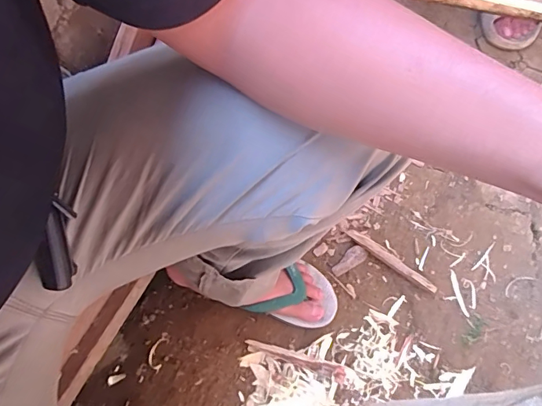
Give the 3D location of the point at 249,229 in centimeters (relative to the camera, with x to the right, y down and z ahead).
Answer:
(-1.7, 2.2, 38.8)

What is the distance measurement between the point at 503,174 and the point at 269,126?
6.40 inches

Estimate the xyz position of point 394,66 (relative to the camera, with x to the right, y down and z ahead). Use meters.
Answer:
(0.066, -0.072, 0.235)

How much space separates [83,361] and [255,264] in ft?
0.89

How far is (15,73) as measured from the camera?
24.7 centimetres

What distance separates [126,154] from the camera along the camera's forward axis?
37.1 centimetres

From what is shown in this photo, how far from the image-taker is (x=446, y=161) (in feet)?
0.80

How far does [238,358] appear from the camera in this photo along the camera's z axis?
0.68 m

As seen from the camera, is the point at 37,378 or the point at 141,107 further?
the point at 37,378

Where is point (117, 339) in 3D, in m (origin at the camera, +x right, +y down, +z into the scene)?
(-0.230, 0.206, 0.707)

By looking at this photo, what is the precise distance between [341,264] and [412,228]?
14.7 cm

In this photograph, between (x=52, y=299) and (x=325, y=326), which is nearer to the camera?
(x=52, y=299)

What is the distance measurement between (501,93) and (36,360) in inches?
16.53

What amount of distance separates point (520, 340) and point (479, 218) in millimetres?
211

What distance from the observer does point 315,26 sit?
254mm

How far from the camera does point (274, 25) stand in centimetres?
26.3

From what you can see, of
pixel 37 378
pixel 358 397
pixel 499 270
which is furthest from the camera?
pixel 499 270

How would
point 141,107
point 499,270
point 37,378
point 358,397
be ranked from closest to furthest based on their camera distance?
point 141,107, point 37,378, point 358,397, point 499,270

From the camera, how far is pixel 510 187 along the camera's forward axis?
0.23m

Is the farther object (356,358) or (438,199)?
(438,199)

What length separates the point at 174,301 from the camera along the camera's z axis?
2.375 ft

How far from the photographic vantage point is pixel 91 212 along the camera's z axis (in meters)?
0.39

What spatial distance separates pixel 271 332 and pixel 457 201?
40.4 centimetres
